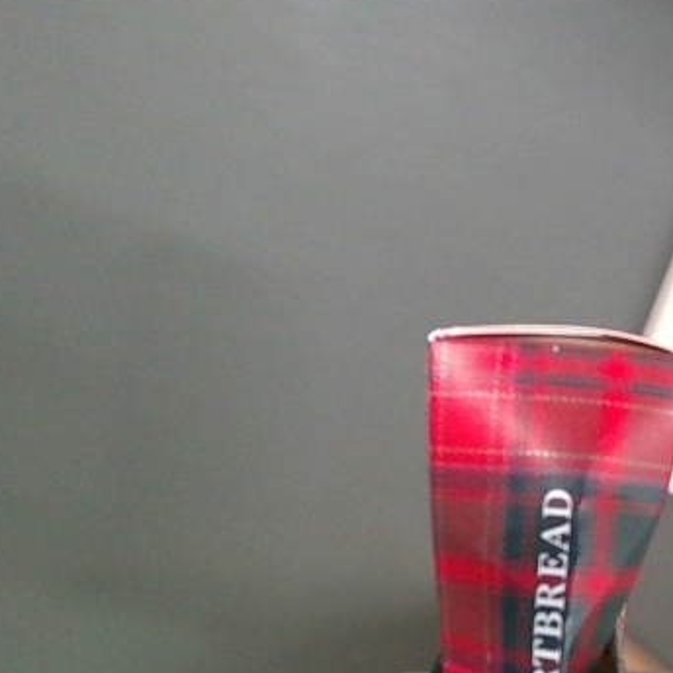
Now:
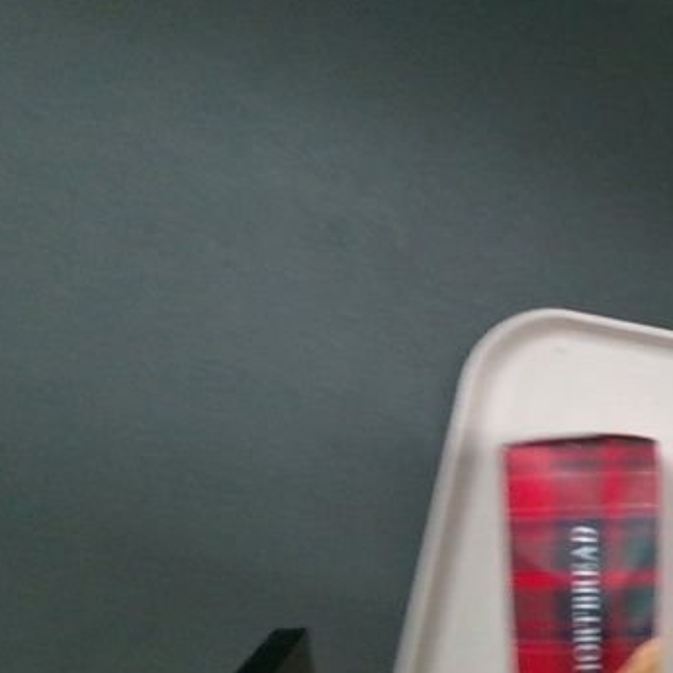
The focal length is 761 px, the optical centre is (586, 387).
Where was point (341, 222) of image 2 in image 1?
[631, 41]
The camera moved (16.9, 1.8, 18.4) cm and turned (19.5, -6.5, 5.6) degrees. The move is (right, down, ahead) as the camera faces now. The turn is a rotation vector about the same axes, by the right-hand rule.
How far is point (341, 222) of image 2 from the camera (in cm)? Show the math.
In image 1: (631, 41)
Lens distortion: small
Corrected for the turn = (631, 41) rotated by (-19.5, 6.5, -5.6) degrees = (692, 312)
Shift in x = 692 - 341 = 351 px
Pixels from centre = 692 - 586 = 106 px
Depth = (focal length * move right - pixels from centre * move ahead) / shift = (761 * 16.9 - 106 * 18.4) / 351 = (12860.9 - 1950.4) / 351 = 10910.5 / 351 = 31.1 cm
